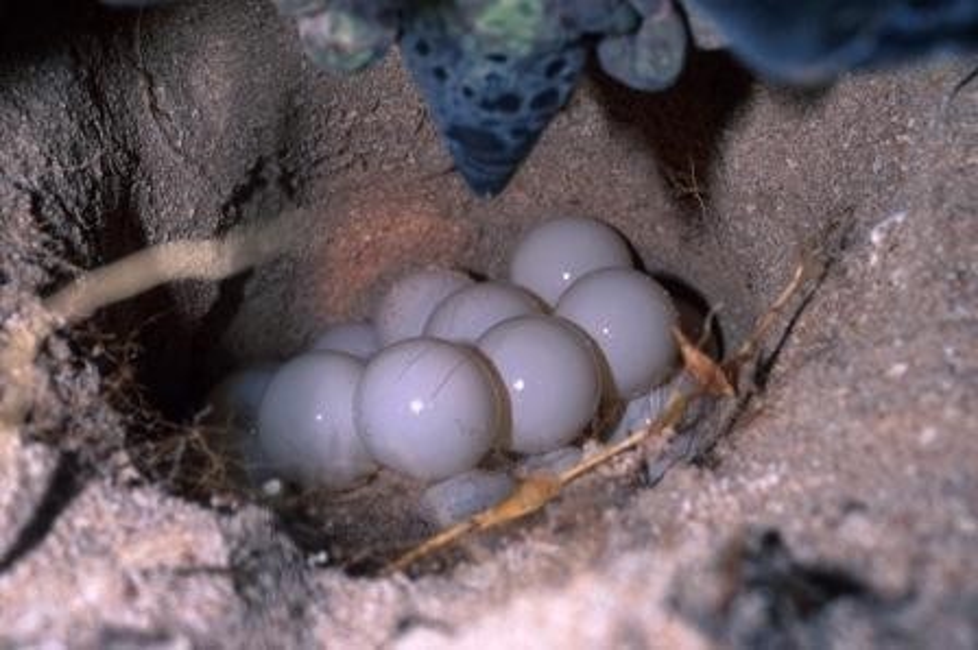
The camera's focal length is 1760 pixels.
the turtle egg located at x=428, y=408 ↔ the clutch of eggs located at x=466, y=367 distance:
0.7 inches
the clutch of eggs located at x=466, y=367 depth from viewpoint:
22.1 inches
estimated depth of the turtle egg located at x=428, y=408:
21.9 inches
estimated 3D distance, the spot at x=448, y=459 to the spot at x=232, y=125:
5.7 inches
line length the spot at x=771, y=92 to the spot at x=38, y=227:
9.7 inches
